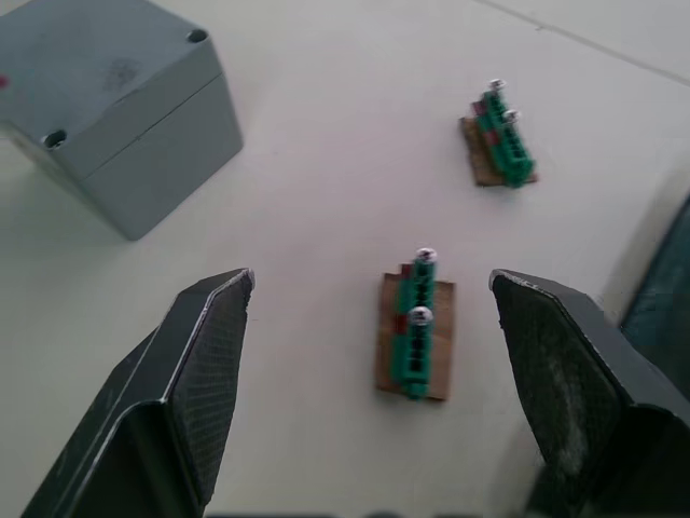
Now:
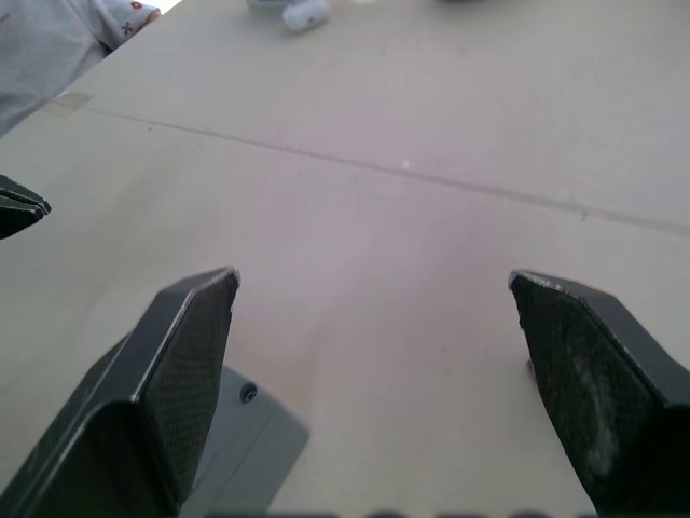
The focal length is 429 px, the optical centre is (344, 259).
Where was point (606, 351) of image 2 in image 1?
on the gripper
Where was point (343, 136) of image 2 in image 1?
out of view
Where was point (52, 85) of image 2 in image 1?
out of view
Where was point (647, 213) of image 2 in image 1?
[592, 27]
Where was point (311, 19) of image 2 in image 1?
out of view
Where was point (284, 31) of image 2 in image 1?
out of view
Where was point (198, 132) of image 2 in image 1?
out of view
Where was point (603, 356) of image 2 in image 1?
on the gripper
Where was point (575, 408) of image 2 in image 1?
on the gripper
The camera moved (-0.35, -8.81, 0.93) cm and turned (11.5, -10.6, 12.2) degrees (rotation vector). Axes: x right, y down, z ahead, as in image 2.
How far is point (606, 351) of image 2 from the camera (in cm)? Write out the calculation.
Same point in image 1: it moves with the camera, so can't triangulate
Estimated depth ≈ 6.5 cm
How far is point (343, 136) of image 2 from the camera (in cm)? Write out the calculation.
Same point in image 1: out of view, so can't triangulate
Estimated depth ≈ 33.9 cm
